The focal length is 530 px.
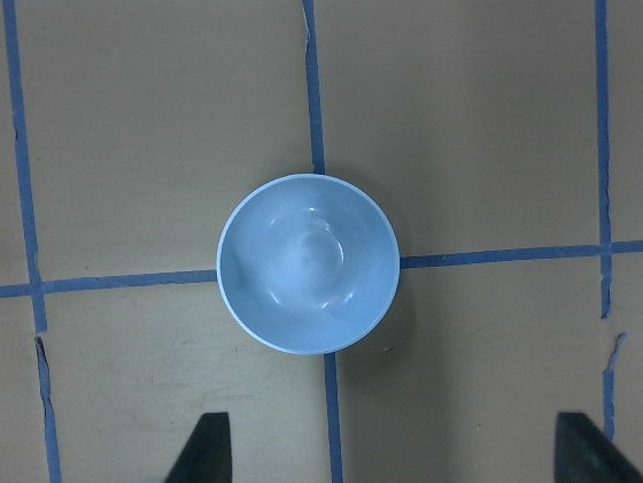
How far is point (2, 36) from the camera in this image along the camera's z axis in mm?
442

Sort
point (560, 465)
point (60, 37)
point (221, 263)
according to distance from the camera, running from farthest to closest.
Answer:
point (60, 37) → point (221, 263) → point (560, 465)

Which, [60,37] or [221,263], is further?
[60,37]

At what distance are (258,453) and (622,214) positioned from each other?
0.38 m

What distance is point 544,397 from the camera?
1.505 ft

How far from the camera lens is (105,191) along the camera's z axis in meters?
0.45

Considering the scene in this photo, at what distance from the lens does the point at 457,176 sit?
448 mm

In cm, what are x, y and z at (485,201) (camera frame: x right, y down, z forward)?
(13.9, -3.4, 44.9)

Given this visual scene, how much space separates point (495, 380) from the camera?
1.504 feet

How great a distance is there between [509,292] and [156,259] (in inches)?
11.90

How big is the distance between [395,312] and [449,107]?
179 millimetres

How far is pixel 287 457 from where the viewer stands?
0.47m

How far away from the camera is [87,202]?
0.45m

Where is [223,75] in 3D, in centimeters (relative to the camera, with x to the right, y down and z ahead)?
(-8.1, -13.7, 44.3)

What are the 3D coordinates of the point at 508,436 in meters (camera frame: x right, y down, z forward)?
(0.164, 0.171, 0.461)

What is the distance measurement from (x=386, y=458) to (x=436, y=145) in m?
0.27

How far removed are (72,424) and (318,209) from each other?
0.927 feet

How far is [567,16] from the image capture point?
437 millimetres

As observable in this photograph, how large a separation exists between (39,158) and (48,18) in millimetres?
113

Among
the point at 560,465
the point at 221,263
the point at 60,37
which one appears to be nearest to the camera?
the point at 560,465

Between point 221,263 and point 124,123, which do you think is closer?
point 221,263

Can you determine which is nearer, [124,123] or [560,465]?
[560,465]

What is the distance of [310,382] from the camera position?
463 millimetres
